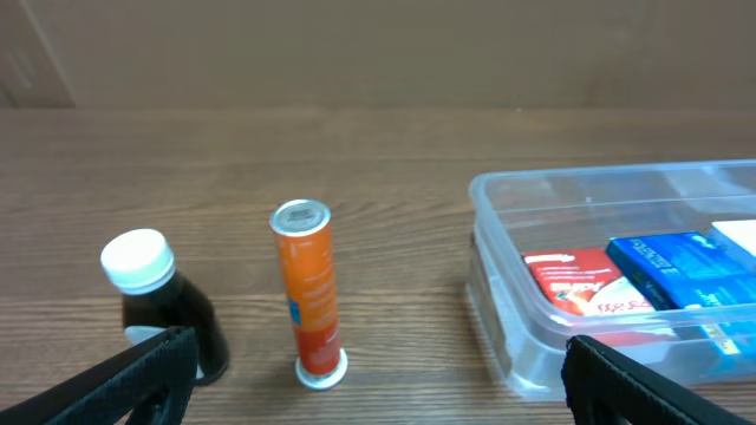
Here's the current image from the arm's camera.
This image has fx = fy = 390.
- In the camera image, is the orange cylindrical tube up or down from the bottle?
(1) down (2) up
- 2
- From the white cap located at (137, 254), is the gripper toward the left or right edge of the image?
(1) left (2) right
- 2
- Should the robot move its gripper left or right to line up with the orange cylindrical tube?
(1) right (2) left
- 2
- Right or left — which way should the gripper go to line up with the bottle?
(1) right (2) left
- 2
